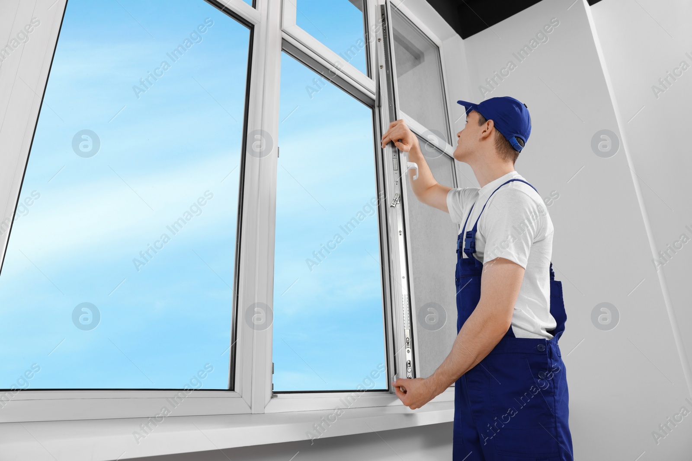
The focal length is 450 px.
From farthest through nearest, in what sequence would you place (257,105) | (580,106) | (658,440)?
(580,106) → (658,440) → (257,105)

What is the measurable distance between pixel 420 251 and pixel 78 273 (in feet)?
5.28

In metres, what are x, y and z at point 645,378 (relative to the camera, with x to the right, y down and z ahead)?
(1.42, 0.70, 2.11)

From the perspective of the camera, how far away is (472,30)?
3193 mm

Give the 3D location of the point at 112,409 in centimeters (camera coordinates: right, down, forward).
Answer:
(-54, 42, 103)

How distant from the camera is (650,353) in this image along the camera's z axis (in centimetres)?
211

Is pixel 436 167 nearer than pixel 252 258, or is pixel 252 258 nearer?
pixel 252 258

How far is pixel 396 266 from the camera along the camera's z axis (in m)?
1.77

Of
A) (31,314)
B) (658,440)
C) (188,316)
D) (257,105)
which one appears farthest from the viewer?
(658,440)

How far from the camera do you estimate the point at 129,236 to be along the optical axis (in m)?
1.19

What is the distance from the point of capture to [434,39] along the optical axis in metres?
3.15

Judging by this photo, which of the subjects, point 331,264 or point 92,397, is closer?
point 92,397

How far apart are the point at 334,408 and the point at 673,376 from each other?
1635mm

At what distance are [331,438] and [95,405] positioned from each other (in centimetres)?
64

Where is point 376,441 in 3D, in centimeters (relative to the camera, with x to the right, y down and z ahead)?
(10, 69, 146)

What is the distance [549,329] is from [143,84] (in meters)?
1.37

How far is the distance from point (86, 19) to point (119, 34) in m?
0.09

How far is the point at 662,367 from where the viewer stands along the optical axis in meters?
2.08

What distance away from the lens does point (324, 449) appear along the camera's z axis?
1.28 metres

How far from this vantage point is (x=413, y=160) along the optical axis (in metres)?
1.77

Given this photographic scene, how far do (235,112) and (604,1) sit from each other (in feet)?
8.53

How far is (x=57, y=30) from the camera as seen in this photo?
1140 millimetres

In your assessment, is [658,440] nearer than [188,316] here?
No
